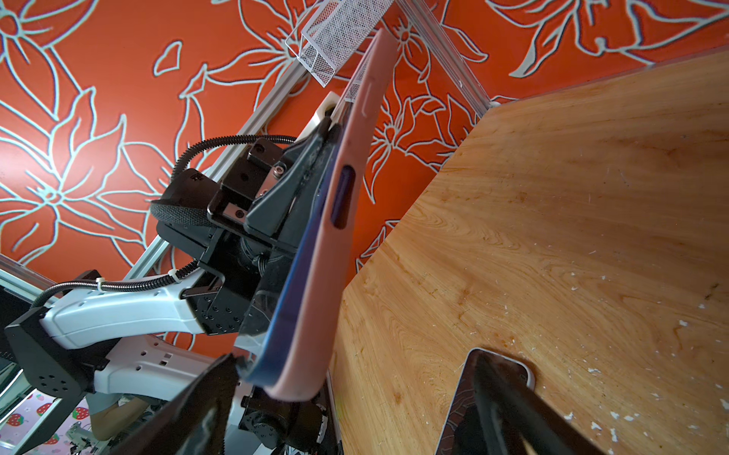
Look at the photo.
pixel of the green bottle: not in this picture
the case located at (x=343, y=220) side-to-side offset relative to the gripper (m): left 0.003
